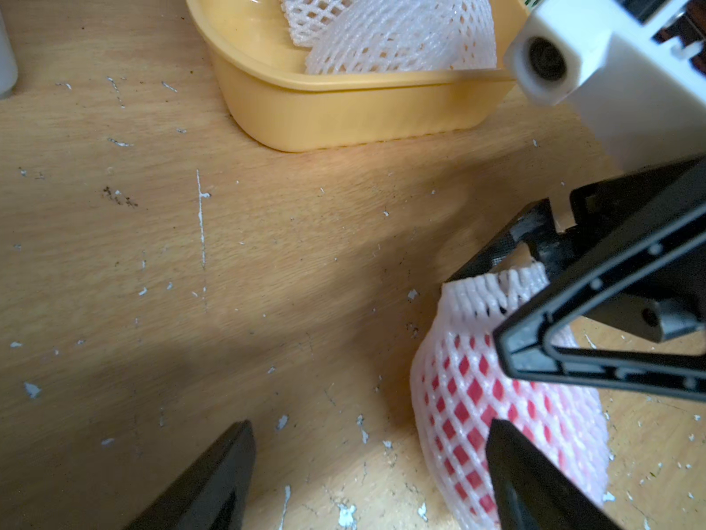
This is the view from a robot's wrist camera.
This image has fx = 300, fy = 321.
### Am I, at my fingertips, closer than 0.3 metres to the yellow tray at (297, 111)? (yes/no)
yes

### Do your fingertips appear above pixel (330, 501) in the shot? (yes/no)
yes

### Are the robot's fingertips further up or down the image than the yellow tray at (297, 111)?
down

